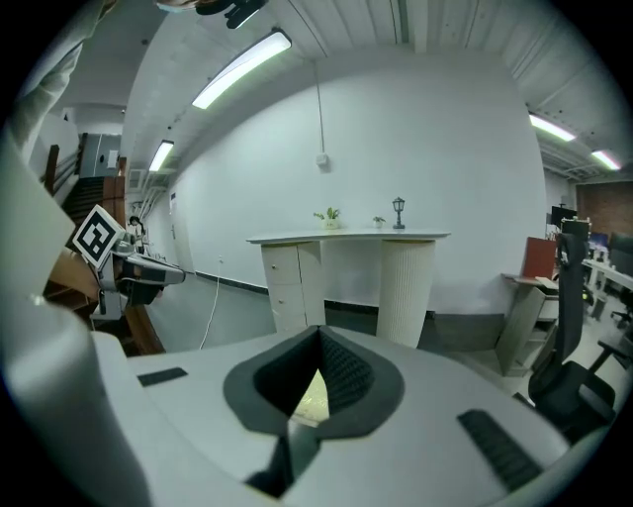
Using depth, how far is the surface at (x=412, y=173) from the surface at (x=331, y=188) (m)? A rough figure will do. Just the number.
0.63

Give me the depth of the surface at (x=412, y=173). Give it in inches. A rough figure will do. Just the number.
35

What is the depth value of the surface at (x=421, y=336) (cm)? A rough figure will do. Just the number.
86

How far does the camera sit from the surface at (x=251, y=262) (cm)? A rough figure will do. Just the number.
173

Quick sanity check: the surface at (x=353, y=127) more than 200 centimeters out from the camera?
Nope.

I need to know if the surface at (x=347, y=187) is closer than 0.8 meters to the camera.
Nope.

